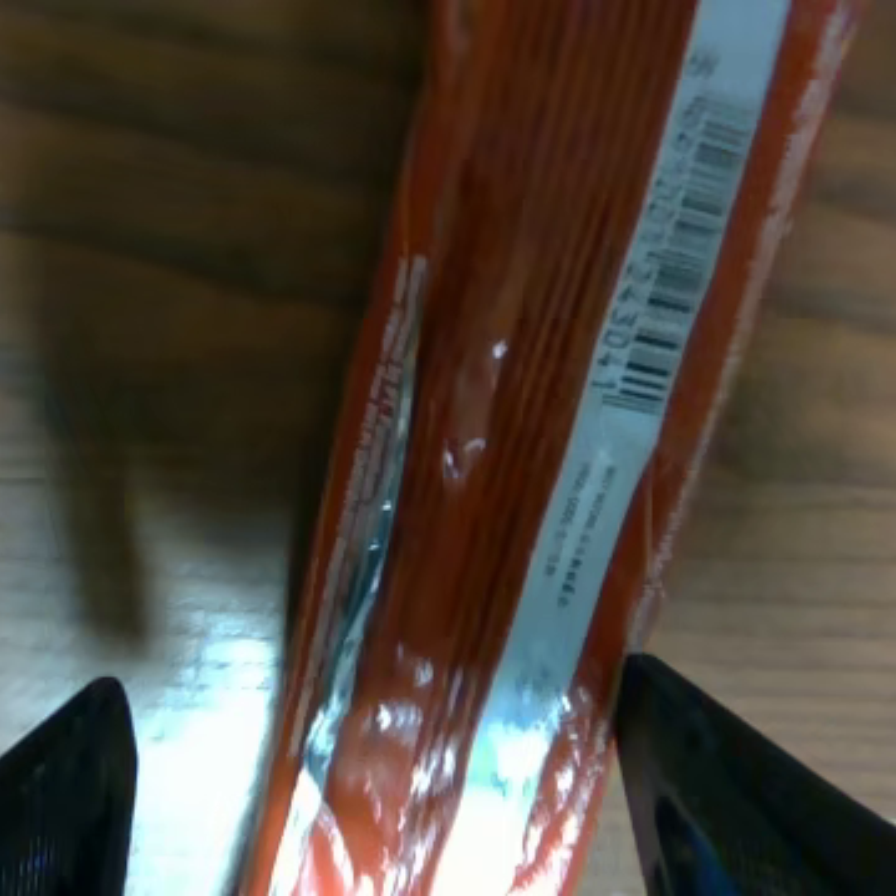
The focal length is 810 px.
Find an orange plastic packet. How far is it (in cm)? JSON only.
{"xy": [616, 128], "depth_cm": 8.0}
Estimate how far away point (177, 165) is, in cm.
9.3
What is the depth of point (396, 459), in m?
0.087
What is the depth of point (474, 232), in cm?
8.4
